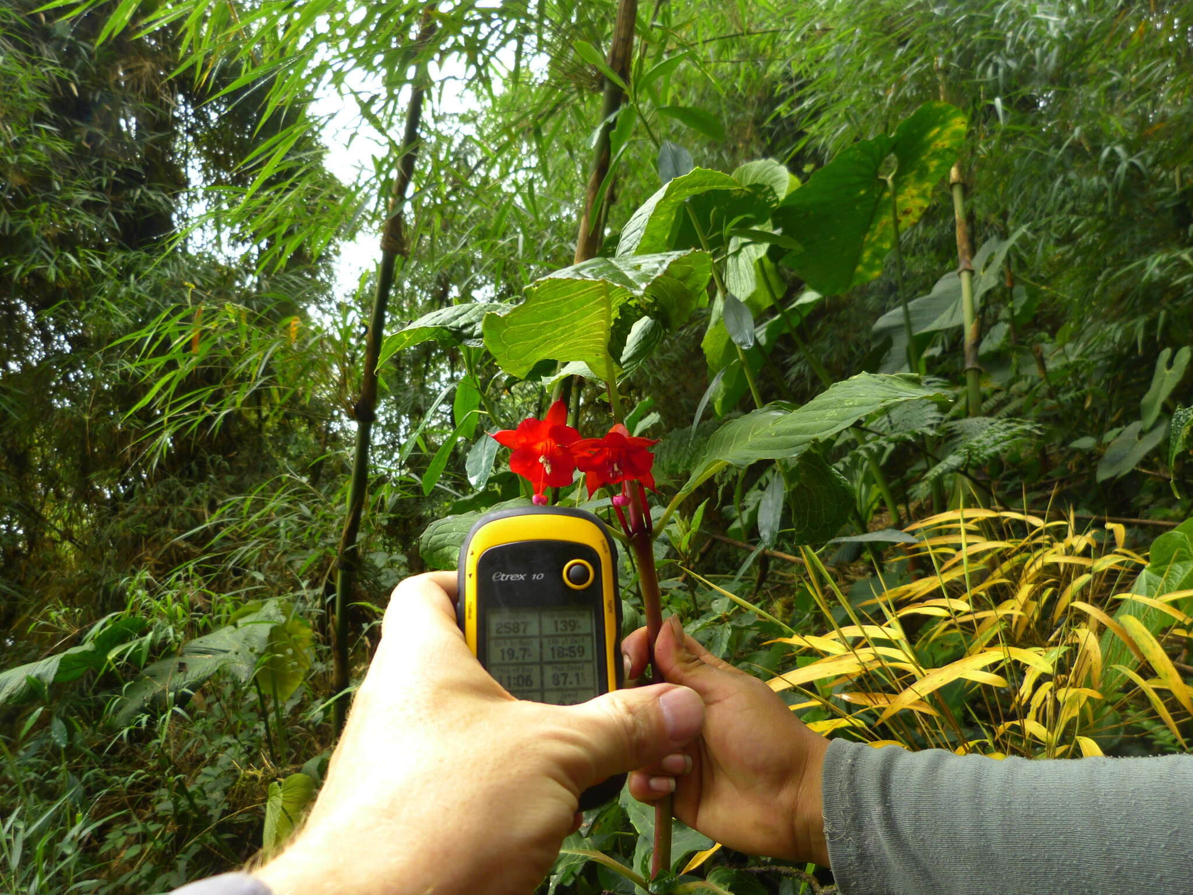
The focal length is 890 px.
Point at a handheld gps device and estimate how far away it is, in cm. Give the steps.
Position in the image: (544, 609)
Endpoints: (513, 508), (604, 800)
Size in pixels = sqrt((604 - 513)**2 + (800 - 508)**2) = 306 px
Actual size ~ 10.6 cm
Distance from the camera = focal length * actual size / size in pixels = 890 * 10.6 / 306 = 30.8 cm
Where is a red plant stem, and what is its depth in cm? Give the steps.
Position in the image: (654, 627)
Endpoints: (639, 490), (664, 870)
Size in pixels = sqrt((664 - 639)**2 + (870 - 490)**2) = 381 px
Actual size ~ 12.7 cm
Distance from the camera = focal length * actual size / size in pixels = 890 * 12.7 / 381 = 29.7 cm
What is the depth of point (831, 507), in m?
0.34
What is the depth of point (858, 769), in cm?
29.7
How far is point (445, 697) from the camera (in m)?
0.25
